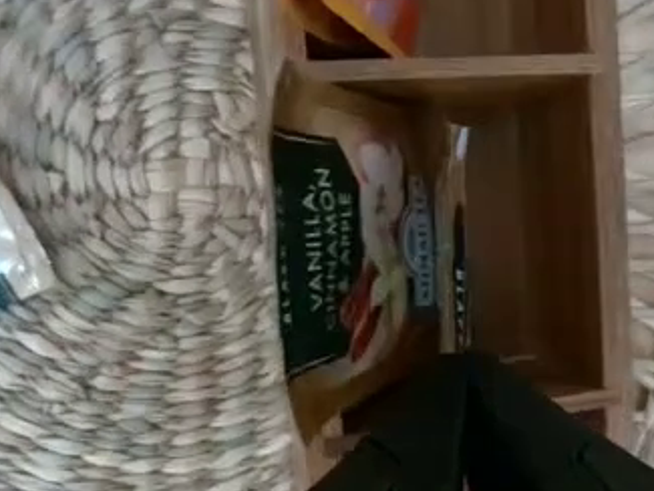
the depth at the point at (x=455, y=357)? Around 102 millimetres
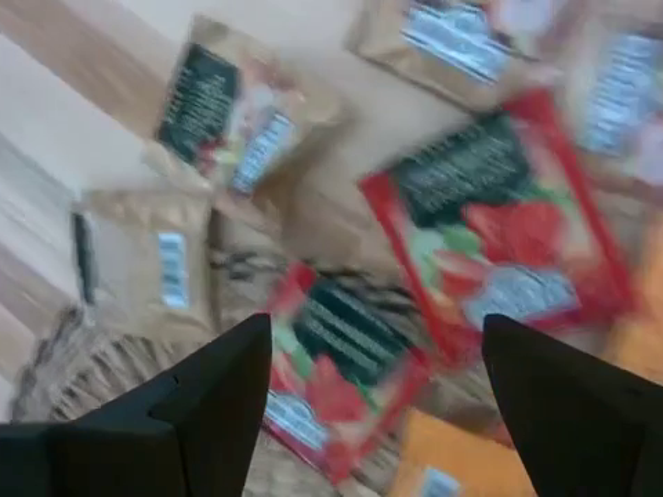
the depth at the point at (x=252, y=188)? Around 170 millimetres
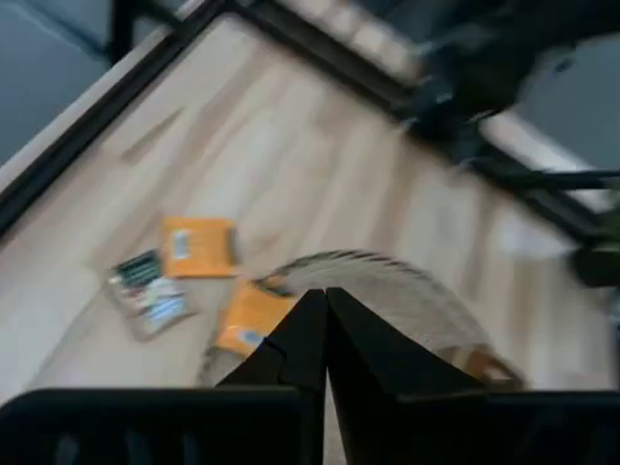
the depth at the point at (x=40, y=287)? Around 348 millimetres
